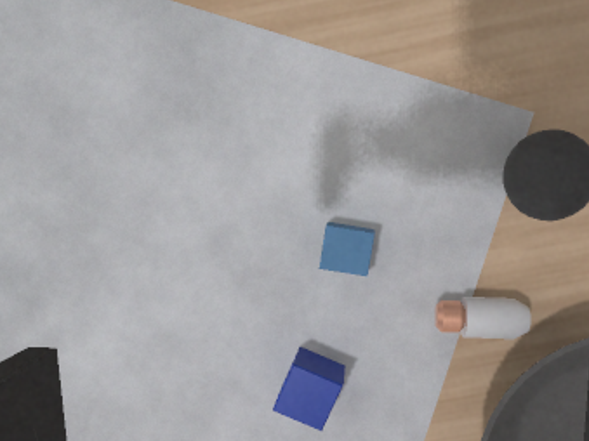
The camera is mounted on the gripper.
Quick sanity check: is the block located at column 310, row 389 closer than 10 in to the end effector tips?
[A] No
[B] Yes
[B] Yes
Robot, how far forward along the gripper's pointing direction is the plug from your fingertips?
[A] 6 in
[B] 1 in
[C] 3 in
[A] 6 in
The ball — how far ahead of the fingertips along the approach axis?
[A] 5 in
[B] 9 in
[A] 5 in
